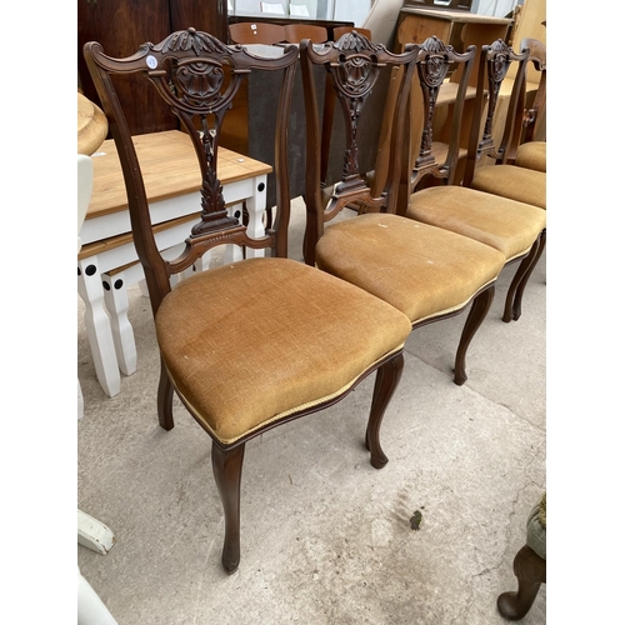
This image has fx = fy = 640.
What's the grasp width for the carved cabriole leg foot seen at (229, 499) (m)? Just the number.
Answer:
0.05
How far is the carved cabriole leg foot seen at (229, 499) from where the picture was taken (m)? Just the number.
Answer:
1.60
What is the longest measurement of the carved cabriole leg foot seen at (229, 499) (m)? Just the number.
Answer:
0.30
